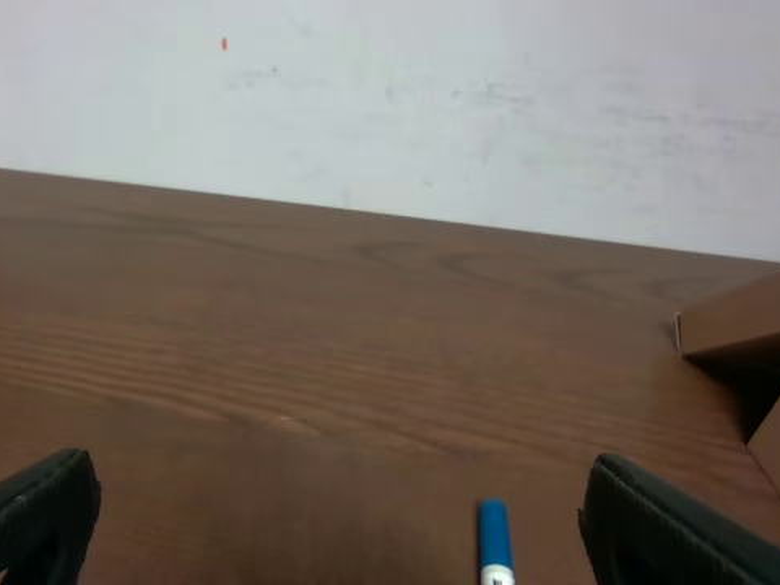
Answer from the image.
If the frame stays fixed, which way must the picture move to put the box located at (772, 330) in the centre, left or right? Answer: left
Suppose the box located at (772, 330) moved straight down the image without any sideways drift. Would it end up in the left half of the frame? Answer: no
